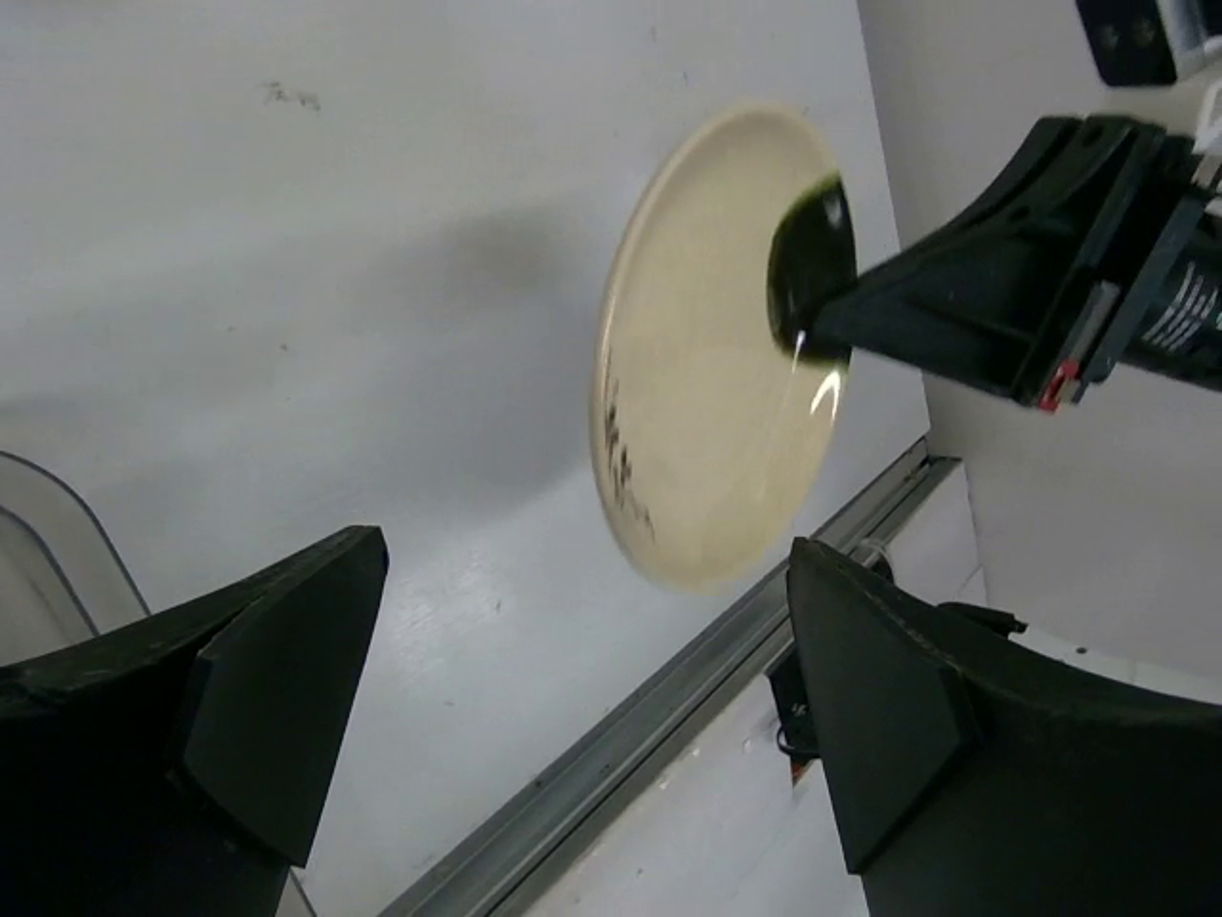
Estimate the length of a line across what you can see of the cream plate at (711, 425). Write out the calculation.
True size ≈ 14.8 cm
Edge pixels: (695, 588), (748, 108)
Size in pixels = √((748 - 695)² + (588 - 108)²) = 483 px
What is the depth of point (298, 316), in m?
0.346
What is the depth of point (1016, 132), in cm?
66.6
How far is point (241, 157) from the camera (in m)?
0.328
